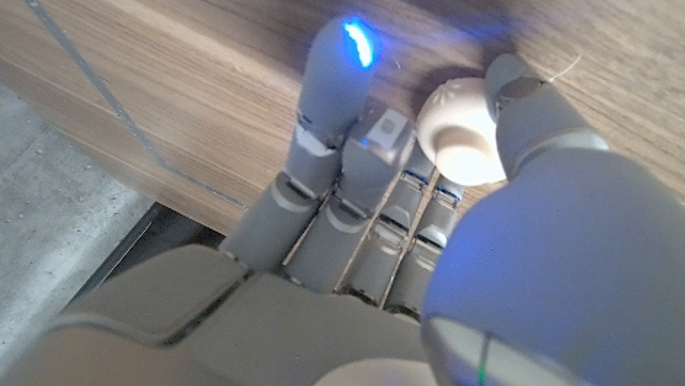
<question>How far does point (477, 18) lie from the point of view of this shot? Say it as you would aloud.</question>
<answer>nine centimetres</answer>
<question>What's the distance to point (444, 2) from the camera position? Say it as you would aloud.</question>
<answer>nine centimetres</answer>
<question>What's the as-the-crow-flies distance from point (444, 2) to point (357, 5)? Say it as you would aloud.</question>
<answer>three centimetres</answer>
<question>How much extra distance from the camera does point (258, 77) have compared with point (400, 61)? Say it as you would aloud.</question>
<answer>four centimetres</answer>
